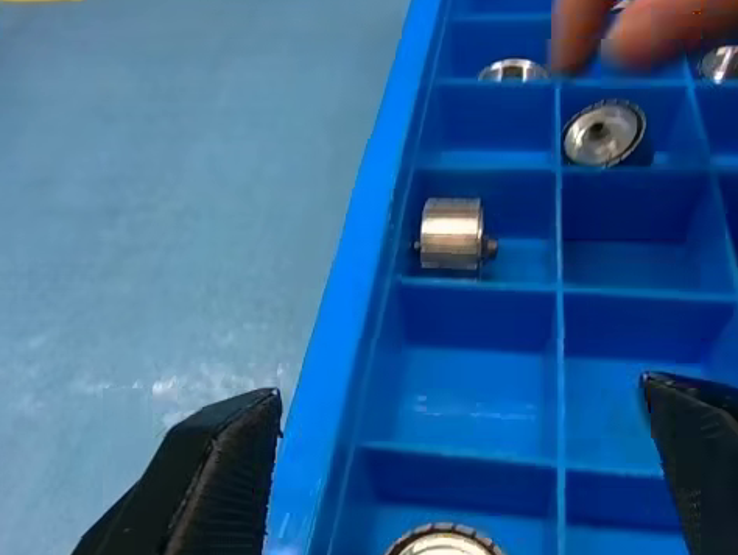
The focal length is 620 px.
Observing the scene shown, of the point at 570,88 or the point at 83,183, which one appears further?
the point at 83,183

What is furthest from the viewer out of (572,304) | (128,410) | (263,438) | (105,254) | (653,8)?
(105,254)

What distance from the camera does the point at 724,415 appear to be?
7.7 cm

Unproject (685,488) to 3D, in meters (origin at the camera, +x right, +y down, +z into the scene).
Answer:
(0.047, 0.032, 0.087)

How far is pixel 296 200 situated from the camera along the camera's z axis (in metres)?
0.315

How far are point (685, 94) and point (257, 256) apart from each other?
206 mm

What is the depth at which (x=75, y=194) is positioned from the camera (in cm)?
34.3

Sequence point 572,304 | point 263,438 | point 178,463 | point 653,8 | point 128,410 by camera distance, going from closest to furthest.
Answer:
point 178,463, point 263,438, point 653,8, point 572,304, point 128,410

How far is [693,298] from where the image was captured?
0.634 feet

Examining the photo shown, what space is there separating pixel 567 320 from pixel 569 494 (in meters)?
0.063

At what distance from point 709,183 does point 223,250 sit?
213mm

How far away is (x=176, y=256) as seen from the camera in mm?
301

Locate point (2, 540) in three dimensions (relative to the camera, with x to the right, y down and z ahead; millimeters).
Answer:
(-130, 93, 216)

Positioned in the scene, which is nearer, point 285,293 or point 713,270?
point 713,270

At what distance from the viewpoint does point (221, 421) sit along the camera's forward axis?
3.30 inches

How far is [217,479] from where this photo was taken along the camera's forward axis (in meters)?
0.074

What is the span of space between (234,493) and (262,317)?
0.190 metres

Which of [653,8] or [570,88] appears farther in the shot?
[570,88]

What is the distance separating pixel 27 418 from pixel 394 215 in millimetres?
170

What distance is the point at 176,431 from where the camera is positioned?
8.3cm

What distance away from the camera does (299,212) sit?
0.308 m

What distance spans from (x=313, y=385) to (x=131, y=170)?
9.24 inches

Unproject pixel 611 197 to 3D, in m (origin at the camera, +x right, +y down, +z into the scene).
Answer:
(0.098, -0.032, 0.244)
